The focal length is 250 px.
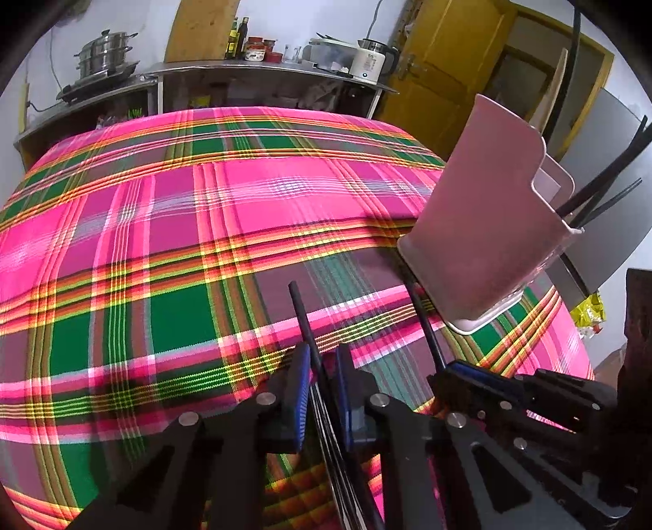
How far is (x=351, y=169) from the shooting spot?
27.0cm

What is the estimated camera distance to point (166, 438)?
0.05 meters

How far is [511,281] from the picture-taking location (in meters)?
0.12

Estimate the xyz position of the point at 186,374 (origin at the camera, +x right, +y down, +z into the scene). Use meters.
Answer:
(-0.069, 0.052, 0.101)

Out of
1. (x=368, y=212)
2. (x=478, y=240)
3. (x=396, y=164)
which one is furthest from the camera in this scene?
(x=396, y=164)

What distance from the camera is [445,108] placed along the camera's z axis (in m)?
1.35

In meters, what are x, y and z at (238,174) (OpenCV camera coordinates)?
(-0.079, -0.084, 0.211)

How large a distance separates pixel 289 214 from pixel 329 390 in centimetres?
13.0

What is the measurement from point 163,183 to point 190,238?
82mm

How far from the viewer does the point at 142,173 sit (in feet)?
0.61

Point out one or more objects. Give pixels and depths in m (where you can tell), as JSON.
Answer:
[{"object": "basket", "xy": [485, 228], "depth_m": 0.132}, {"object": "metal shelf", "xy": [203, 65]}, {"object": "black chopstick", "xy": [304, 317], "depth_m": 0.139}, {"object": "yellow door", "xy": [444, 68]}]

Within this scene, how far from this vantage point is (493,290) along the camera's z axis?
135mm

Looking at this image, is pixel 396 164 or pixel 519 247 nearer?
pixel 519 247

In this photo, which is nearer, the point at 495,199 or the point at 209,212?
the point at 495,199

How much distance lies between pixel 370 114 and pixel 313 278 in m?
1.30

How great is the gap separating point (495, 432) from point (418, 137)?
1.81m

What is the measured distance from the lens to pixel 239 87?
1.04 m

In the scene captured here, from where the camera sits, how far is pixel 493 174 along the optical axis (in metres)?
0.12
